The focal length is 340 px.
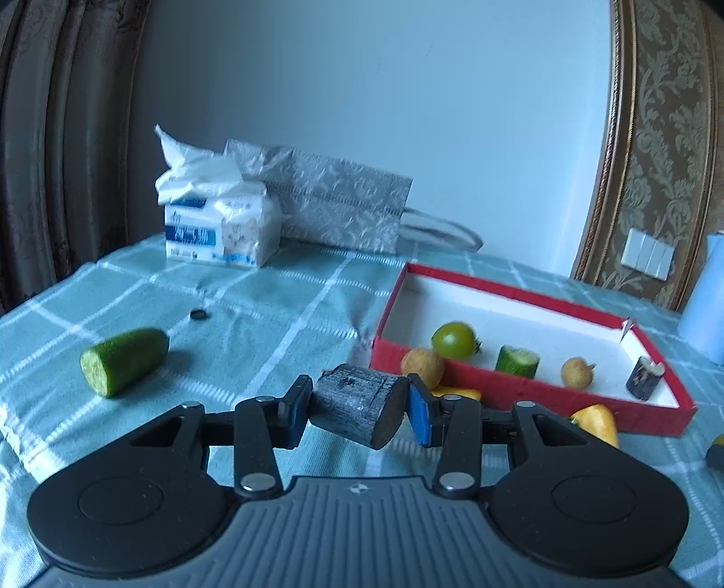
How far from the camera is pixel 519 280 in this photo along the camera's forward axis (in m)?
0.500

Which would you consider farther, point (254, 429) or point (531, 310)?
point (531, 310)

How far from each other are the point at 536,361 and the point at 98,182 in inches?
38.88

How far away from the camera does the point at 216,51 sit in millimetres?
647

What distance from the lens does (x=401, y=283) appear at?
13.97 inches

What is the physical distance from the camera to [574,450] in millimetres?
62

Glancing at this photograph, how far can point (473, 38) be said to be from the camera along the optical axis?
0.562m

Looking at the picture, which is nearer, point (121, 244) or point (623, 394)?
point (623, 394)

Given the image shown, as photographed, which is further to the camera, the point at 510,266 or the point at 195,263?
the point at 510,266

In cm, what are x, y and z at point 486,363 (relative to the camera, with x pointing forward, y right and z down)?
(27.4, 11.0, 5.3)

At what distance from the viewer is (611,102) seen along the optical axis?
1.554ft

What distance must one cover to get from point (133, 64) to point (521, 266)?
45.19 inches

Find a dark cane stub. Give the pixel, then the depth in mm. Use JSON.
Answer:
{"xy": [360, 405], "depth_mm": 123}

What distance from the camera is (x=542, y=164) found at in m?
0.650

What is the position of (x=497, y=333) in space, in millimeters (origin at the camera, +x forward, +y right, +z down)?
(325, 142, 32)

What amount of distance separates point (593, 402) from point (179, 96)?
104.5 cm

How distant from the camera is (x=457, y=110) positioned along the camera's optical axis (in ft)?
2.110

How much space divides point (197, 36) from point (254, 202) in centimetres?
73.7
